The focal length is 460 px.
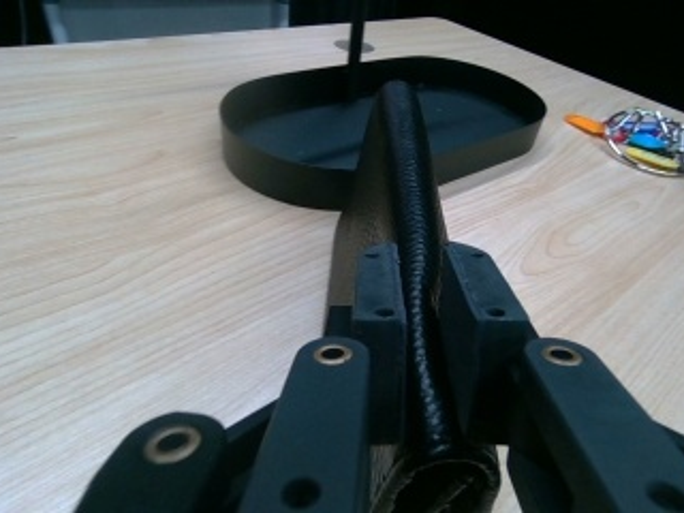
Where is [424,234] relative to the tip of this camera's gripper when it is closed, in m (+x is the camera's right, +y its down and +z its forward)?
(0.008, -0.014, 0.032)

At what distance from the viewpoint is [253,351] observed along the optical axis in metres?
0.205

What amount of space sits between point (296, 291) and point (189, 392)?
7.1cm

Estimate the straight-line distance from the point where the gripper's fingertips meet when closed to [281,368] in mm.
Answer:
106

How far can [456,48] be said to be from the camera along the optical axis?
0.636 m

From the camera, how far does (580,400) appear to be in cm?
5.9

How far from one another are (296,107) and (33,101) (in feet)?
0.645

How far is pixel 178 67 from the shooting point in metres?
0.451

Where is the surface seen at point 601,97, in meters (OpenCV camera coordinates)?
(0.314, -0.193, 0.537)

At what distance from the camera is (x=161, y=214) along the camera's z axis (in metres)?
0.272

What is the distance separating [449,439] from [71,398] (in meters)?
0.157

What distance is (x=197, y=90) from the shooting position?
1.351ft

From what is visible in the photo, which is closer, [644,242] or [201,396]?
[201,396]

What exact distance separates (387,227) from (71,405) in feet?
0.442

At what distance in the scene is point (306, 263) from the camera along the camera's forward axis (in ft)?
0.830

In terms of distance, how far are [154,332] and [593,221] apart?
28.7cm

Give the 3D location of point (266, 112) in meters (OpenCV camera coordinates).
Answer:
(-0.061, -0.117, 0.381)

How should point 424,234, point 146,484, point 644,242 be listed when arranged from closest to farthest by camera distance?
point 146,484 → point 424,234 → point 644,242

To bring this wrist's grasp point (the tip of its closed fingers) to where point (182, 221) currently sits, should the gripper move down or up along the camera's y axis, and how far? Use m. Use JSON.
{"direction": "up", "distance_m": 0.027}

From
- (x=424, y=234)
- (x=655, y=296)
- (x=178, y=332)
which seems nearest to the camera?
(x=424, y=234)

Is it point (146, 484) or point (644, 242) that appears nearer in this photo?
point (146, 484)

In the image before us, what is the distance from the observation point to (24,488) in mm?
155

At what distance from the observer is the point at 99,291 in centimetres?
22.2

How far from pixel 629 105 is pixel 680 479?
604 millimetres

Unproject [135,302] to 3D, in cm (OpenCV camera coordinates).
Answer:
(-9.5, 2.1, 22.0)

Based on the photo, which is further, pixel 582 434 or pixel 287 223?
pixel 287 223

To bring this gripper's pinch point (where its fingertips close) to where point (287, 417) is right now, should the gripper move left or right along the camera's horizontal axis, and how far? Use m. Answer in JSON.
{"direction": "left", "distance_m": 0.025}
